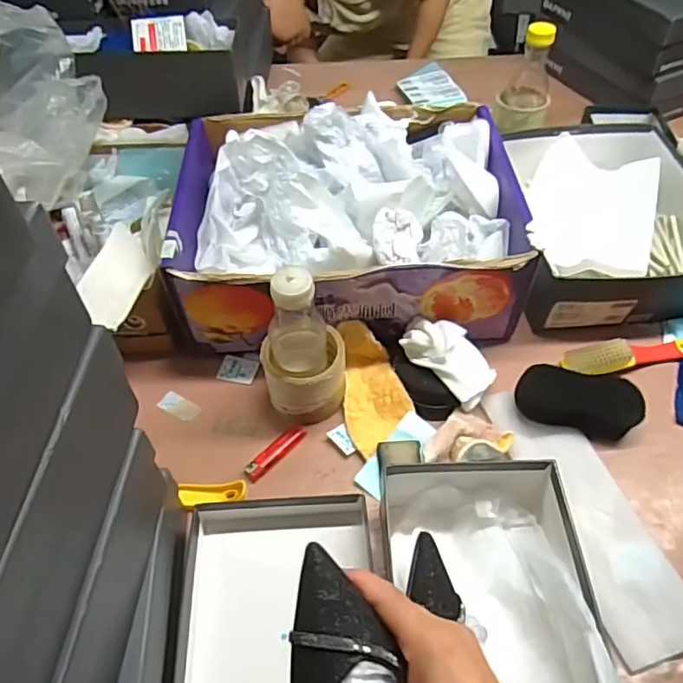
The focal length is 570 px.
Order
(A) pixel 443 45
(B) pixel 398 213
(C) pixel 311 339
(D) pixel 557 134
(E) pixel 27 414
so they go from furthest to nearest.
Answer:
(A) pixel 443 45 > (D) pixel 557 134 > (B) pixel 398 213 > (C) pixel 311 339 > (E) pixel 27 414

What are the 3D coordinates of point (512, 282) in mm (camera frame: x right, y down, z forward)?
(188, -64, 627)

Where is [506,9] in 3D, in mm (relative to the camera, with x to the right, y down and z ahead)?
(696, -1401, 2412)

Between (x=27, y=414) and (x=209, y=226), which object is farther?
(x=209, y=226)

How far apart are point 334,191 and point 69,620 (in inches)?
21.63

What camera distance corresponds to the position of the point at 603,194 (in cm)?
82.1

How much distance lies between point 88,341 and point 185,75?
24.77 inches

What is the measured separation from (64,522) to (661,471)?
563 millimetres

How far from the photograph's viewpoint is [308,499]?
54.9 cm

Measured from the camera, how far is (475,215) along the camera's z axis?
27.69 inches

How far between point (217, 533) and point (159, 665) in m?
0.13

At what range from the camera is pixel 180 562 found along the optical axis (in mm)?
501

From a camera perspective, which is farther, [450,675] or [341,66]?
[341,66]

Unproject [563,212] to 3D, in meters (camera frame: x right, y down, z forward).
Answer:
(0.316, -0.183, 0.814)

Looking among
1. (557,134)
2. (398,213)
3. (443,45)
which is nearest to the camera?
(398,213)

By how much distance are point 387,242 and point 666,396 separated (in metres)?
0.36

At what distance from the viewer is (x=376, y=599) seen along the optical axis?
0.34 metres

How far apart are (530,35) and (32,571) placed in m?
0.90

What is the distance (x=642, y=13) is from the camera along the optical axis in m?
0.89

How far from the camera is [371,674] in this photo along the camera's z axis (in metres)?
0.31

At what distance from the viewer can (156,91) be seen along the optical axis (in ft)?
2.79

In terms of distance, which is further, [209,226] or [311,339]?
[209,226]

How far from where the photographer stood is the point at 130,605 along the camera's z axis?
0.43 metres
